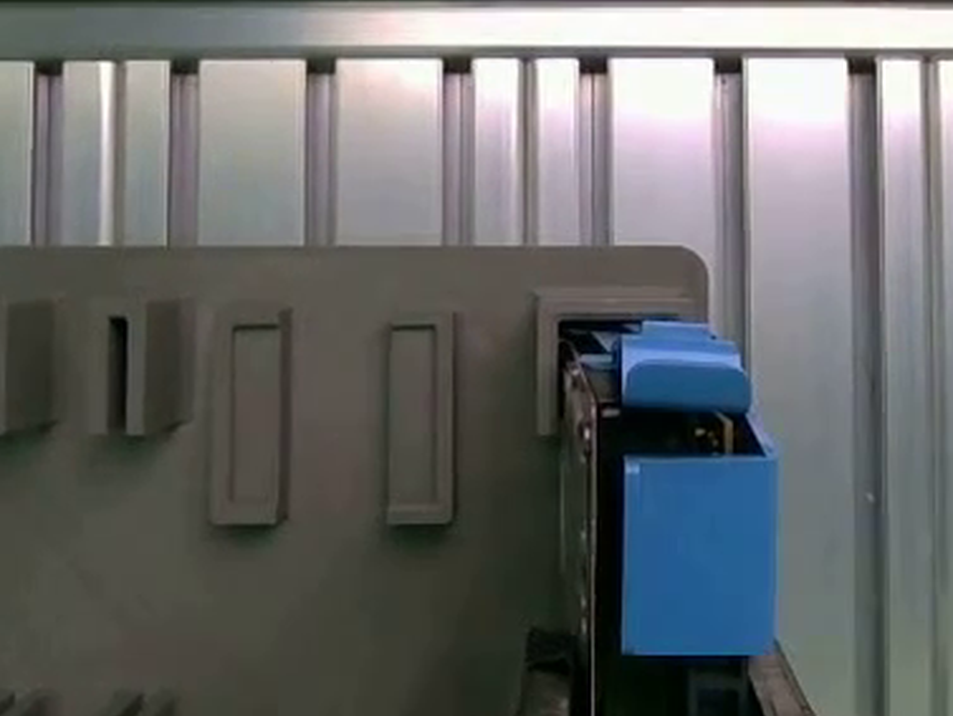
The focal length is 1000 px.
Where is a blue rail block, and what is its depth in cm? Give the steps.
Pixel: (698, 514)
Endpoints: (700, 459), (700, 656)
Size in the image = 656 − 459 = 197 px
Real size ≈ 2.5 cm
Distance from the camera = focal length × real size / size in the image = 1000 × 2.5 / 197 = 12.7 cm
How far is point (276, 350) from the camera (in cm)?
27.2
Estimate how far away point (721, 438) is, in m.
0.132
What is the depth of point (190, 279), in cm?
27.7
